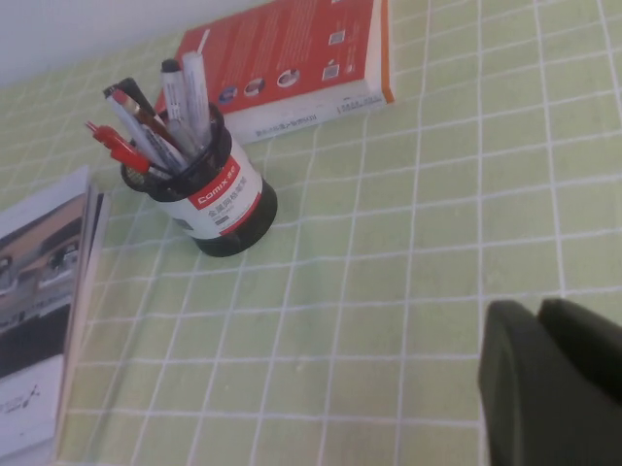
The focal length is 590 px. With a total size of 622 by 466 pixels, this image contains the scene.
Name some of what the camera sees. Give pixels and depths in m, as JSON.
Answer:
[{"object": "holder", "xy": [219, 194], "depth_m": 0.447}]

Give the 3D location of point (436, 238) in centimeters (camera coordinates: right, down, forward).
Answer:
(9.4, -0.1, 41.5)

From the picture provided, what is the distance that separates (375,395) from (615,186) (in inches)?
8.01

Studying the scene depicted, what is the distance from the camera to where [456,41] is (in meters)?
0.528

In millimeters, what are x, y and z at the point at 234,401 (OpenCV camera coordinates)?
(-47, 113, 408)

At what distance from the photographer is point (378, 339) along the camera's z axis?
38.9 cm

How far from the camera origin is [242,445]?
0.387 metres

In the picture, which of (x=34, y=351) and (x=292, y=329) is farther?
(x=34, y=351)

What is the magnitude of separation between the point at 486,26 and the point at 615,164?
0.196 meters

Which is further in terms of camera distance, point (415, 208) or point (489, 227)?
point (415, 208)

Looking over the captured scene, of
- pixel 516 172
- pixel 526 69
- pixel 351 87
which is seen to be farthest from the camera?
pixel 351 87

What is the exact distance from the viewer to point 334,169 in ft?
1.640

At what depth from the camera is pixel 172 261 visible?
1.702ft

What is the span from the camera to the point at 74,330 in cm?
49.6

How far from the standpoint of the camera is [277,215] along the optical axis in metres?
0.498

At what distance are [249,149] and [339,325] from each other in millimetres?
230

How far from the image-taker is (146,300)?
504 millimetres

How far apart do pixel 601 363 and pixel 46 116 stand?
0.828 meters
